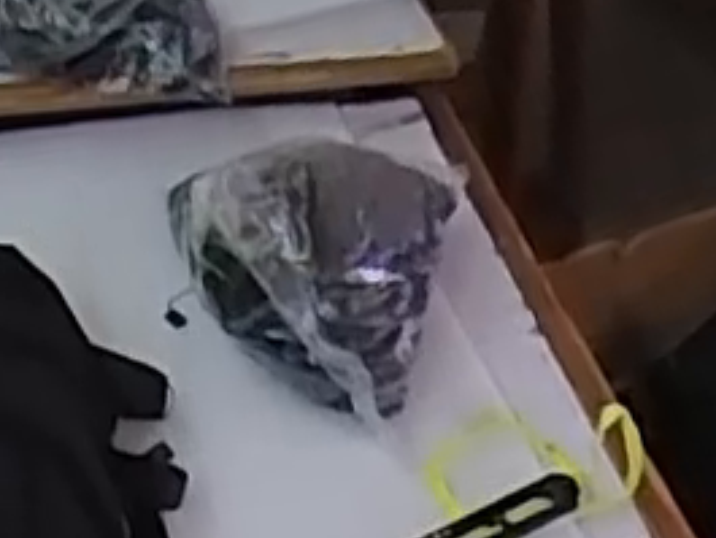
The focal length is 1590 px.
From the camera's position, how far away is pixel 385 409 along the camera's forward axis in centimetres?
69.9

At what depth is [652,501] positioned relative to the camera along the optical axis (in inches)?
27.02

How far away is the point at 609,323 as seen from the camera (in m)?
1.135

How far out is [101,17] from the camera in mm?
799

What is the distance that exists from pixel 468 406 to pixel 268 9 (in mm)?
633

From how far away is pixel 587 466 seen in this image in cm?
69.4

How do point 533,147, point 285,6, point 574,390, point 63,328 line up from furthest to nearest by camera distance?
point 533,147
point 285,6
point 574,390
point 63,328

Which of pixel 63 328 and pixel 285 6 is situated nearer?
pixel 63 328

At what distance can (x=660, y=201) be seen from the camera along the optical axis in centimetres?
229.8

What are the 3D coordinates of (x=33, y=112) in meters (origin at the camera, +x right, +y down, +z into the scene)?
(-0.172, -0.083, 0.834)

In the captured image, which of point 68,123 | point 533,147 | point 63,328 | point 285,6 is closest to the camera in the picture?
point 63,328

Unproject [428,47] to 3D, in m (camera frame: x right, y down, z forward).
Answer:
(0.039, -0.124, 0.897)

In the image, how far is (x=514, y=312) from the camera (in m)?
0.778

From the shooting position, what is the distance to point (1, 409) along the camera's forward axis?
0.554m

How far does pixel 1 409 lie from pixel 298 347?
0.536 feet

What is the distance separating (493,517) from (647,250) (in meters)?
0.503

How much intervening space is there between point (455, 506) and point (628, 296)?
49.6cm

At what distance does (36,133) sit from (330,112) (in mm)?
165

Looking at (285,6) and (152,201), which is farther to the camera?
(285,6)

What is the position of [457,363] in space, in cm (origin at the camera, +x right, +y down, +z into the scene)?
(4.4, 4.2, 72.8)

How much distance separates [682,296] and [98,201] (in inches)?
18.62

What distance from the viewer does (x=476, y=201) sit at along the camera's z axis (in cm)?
81.7
